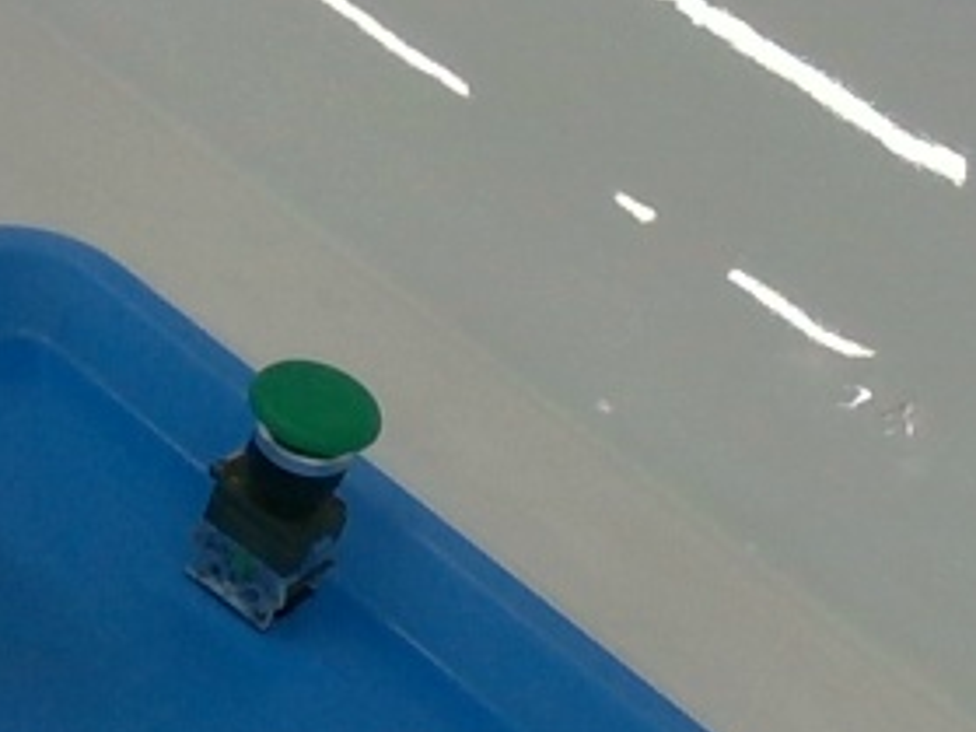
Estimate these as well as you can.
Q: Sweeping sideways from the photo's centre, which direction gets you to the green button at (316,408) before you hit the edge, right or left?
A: left
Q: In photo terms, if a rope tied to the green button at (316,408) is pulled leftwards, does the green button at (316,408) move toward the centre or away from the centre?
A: away from the centre
